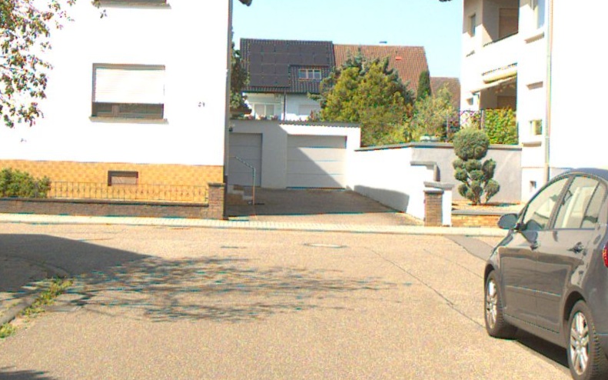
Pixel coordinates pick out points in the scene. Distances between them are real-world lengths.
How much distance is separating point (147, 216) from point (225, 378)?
21178 millimetres

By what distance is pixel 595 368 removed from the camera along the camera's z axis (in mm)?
9123

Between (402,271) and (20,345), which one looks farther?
(402,271)

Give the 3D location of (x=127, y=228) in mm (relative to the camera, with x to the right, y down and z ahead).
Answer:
(-3646, 758, 25490)

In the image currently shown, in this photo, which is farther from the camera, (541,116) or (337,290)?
(541,116)

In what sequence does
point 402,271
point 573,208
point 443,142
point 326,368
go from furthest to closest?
point 443,142 > point 402,271 > point 573,208 > point 326,368

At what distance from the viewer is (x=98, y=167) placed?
31.6m

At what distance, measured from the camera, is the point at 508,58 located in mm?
37482

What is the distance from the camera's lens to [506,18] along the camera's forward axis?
4147 cm

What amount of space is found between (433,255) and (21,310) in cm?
982

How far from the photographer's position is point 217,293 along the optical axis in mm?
14561

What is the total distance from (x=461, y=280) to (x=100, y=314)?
622 cm

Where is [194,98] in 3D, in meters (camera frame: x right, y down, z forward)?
(-2.81, -2.25, 31.72)

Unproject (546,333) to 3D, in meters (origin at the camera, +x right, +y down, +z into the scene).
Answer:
(2.01, 1.14, 10.50)

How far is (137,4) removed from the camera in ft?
103

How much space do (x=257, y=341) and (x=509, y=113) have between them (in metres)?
26.2

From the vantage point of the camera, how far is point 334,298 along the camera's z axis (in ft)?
46.3

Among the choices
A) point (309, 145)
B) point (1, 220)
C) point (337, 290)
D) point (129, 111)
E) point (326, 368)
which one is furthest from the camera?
point (309, 145)

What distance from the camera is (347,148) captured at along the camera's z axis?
51387 mm

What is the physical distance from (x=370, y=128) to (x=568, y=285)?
4067 centimetres

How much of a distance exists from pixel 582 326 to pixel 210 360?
283cm

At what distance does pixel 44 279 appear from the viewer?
15455 millimetres
